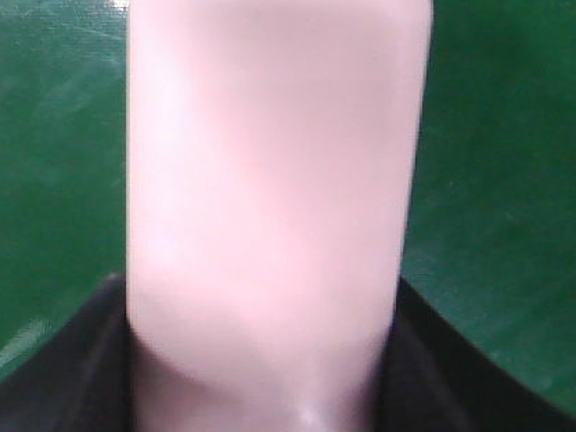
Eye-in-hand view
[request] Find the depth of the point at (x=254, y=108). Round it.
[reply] Around 9 cm.
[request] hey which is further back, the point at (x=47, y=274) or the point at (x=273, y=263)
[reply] The point at (x=47, y=274).
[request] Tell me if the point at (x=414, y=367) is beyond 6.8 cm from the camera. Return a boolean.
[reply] True
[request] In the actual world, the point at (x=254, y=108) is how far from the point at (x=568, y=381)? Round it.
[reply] Around 21 cm.
